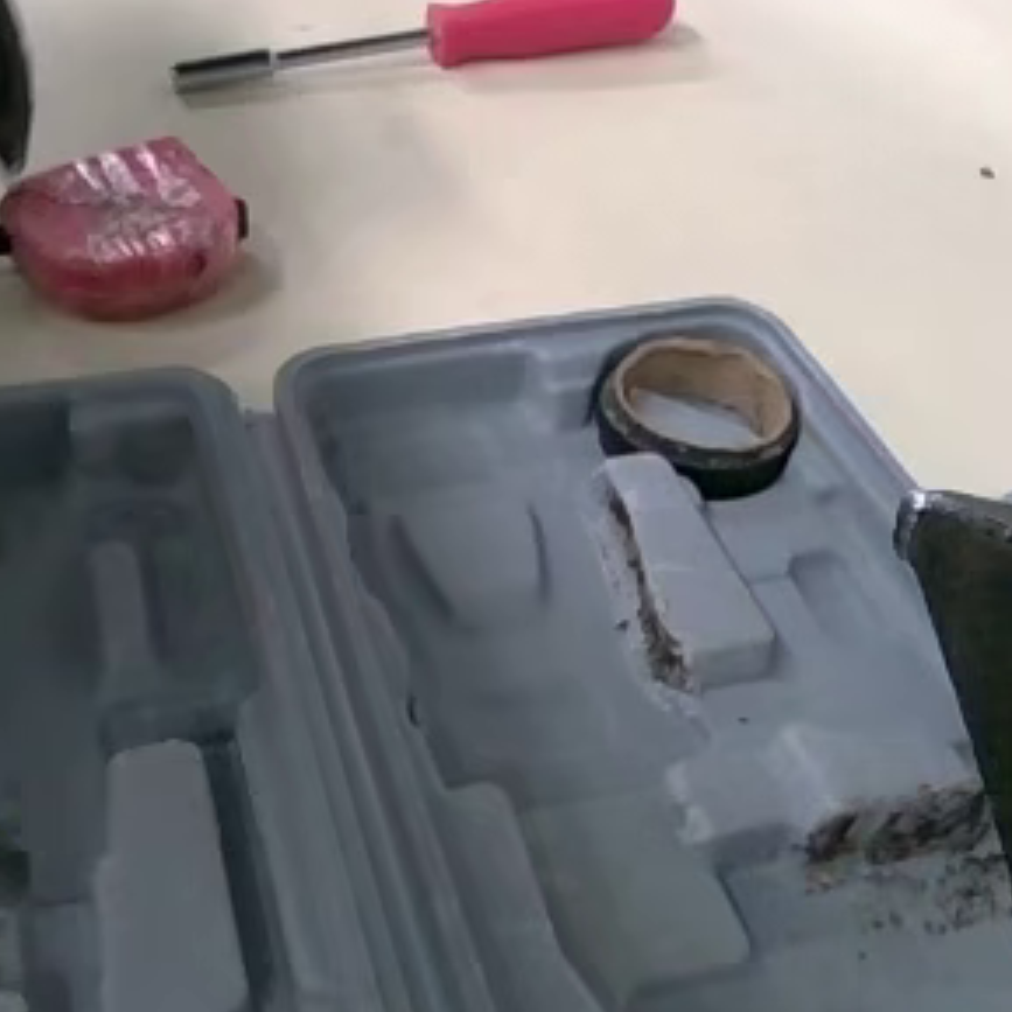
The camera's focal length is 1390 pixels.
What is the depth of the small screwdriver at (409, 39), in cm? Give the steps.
Physical size ≈ 16.9 cm
Edges: (172, 74), (674, 2)
Apparent size = √((674 − 172)² + (74 − 2)²) = 507 px
Depth = focal length × physical size ÷ apparent size = 1390 × 16.9 ÷ 507 = 46.3 cm
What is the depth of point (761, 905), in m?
0.211
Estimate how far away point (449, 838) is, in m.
0.214
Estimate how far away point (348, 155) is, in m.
0.419
